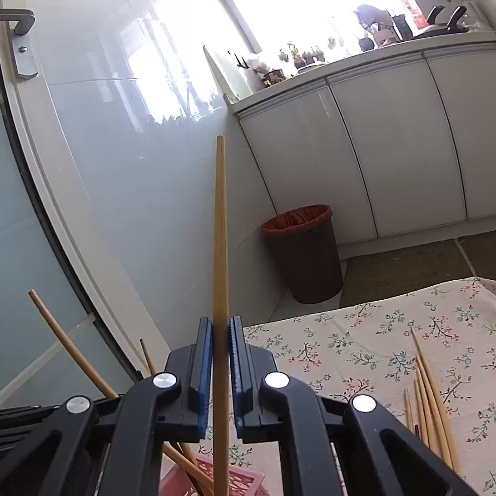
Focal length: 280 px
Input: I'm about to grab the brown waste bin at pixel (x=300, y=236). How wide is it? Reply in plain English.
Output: My estimate is 222 millimeters.
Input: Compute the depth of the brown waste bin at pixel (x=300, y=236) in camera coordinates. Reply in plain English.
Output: Close to 859 millimeters.
